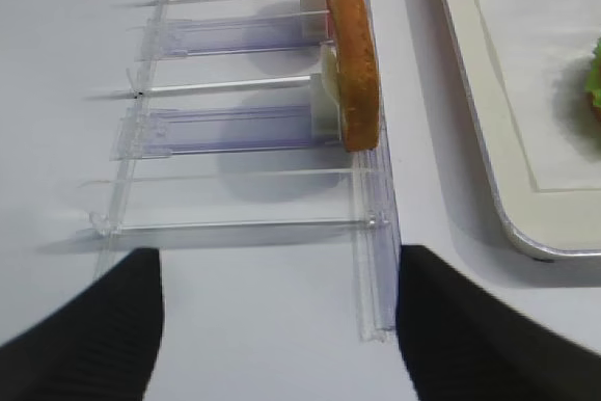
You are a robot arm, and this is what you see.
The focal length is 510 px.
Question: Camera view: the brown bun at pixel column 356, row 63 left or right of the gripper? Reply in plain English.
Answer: Relative to the gripper, the brown bun at pixel column 356, row 63 is on the right.

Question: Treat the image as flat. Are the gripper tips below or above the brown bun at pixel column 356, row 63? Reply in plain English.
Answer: The gripper tips appear below the brown bun at pixel column 356, row 63 in the image.

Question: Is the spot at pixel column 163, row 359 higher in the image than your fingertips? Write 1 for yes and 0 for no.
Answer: 0.

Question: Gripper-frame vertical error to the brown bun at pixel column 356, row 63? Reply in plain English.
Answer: The up/down offset of the brown bun at pixel column 356, row 63 from the tool axis, in the gripper frame, is 2.3 cm up.

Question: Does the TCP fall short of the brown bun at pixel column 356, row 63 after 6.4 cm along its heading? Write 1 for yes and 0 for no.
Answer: 1

